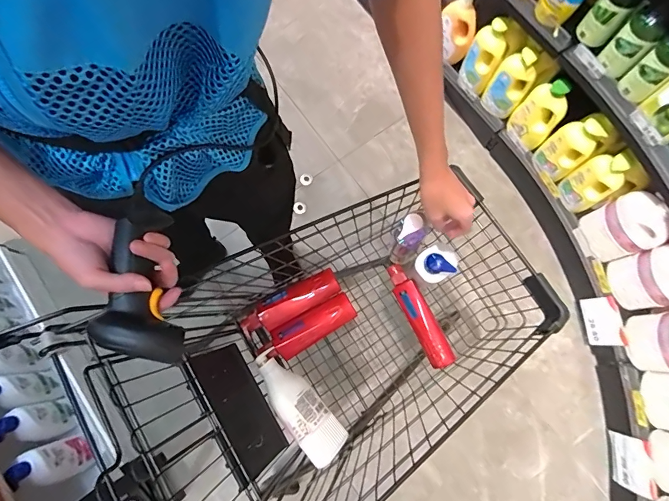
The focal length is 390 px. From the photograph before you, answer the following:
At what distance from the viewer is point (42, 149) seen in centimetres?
40.9

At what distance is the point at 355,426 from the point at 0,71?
81.4cm

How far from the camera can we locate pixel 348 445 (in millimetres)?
811

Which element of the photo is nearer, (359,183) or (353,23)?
(359,183)

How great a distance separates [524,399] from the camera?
1240mm

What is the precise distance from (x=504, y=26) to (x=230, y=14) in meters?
1.147

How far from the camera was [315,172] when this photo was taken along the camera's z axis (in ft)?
4.704

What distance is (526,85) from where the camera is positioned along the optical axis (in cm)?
115.0

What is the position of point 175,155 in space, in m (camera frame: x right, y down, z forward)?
(-0.175, -0.104, 0.428)

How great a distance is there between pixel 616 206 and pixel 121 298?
120.0cm

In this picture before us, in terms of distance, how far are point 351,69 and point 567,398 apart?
1.402 meters

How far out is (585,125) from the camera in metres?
1.045

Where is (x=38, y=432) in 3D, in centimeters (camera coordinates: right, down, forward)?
(-72.7, 44.8, 95.4)

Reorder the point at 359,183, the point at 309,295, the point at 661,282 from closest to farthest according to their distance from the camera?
1. the point at 309,295
2. the point at 661,282
3. the point at 359,183

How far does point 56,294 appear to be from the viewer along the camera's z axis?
1.356m

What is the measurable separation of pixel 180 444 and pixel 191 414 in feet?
0.347

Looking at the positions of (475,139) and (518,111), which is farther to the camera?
(475,139)

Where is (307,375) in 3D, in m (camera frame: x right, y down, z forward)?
(-0.060, 0.282, 0.872)

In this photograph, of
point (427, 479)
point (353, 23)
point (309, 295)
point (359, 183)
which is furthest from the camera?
point (353, 23)

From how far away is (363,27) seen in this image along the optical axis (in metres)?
1.571

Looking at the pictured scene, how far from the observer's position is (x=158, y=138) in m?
0.410

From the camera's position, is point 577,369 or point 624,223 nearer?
point 624,223

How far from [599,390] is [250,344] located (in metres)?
1.137
